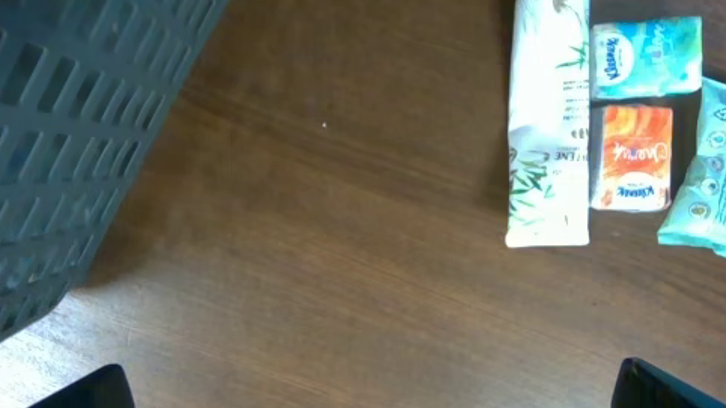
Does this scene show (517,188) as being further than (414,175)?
No

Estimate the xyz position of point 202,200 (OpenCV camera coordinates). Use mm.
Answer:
(-125, -2, 387)

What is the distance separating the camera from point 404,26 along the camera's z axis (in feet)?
1.234

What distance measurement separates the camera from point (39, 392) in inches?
15.65

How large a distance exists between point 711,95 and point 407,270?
0.251m

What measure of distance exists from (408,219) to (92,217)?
226mm

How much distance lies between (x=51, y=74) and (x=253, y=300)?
0.222 m

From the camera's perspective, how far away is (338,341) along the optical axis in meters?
0.386

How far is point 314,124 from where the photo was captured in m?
0.381

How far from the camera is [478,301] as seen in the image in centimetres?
38.0

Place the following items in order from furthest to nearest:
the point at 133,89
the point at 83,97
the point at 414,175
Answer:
the point at 414,175 → the point at 133,89 → the point at 83,97

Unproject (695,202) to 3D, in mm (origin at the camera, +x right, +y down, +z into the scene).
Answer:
(236, -1, 337)

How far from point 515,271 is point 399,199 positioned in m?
0.107

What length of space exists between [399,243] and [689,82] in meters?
0.237

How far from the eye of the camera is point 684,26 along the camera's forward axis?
0.335 meters

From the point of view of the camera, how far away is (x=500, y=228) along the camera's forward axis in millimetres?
377

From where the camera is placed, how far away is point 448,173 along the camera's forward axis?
378mm

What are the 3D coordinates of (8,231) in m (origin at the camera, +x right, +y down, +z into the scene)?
(-0.175, 0.014, 0.244)

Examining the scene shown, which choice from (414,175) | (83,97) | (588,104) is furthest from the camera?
(414,175)

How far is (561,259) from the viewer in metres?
0.376

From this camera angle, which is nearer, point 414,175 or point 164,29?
point 164,29

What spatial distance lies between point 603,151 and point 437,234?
0.134 m
